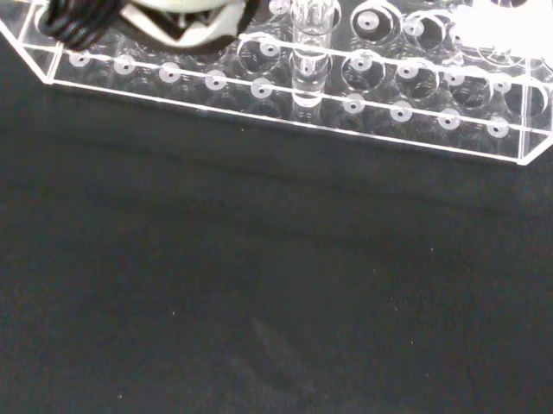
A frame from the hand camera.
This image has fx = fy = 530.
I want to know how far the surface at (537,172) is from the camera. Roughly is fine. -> 26 cm or so.
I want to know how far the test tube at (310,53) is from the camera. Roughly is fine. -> 23 cm or so.
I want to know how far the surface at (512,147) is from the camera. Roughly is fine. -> 26 cm or so.
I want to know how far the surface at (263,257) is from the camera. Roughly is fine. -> 25 cm or so.
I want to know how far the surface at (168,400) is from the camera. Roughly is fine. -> 23 cm or so.
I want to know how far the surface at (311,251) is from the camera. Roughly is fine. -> 25 cm or so.
